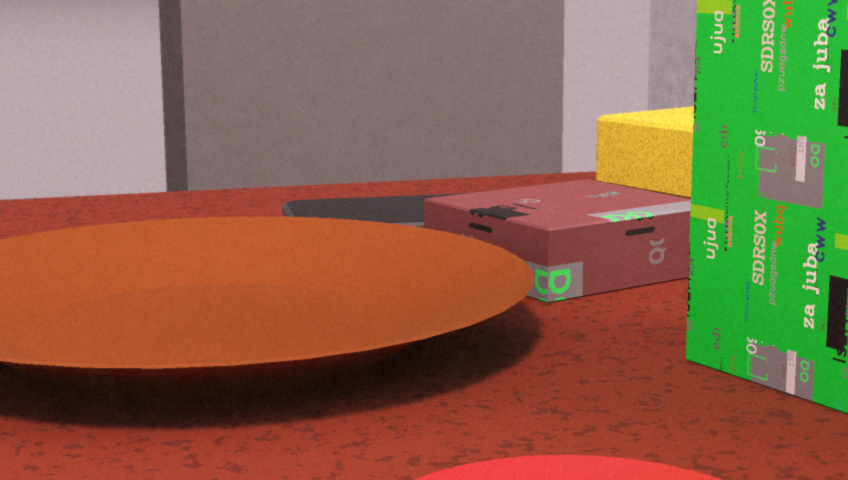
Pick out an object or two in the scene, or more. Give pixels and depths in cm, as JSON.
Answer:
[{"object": "plate", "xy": [237, 300], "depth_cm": 48.7}]

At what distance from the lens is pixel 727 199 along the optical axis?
0.403 metres

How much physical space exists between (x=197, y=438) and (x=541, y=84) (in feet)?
4.336

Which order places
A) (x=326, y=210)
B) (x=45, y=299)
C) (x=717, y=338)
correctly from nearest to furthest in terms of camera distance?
(x=717, y=338)
(x=45, y=299)
(x=326, y=210)

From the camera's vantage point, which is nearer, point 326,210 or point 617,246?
point 617,246

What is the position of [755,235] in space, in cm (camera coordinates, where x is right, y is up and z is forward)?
(9.2, 0.1, 39.5)

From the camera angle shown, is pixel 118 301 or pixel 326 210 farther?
pixel 326 210

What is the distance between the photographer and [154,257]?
1.716ft

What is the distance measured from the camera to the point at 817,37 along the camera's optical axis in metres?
0.369

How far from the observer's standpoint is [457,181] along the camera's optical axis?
0.765 metres

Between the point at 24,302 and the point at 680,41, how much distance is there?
196.36 inches

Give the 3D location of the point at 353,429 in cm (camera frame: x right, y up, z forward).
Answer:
(-1.8, -4.9, 36.6)

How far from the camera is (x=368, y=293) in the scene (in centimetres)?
49.1

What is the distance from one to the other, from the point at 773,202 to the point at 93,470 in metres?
0.193

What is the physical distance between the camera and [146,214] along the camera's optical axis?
2.208ft

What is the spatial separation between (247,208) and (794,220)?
0.357 meters

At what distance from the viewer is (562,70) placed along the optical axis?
1650 mm

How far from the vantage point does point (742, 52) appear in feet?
1.285
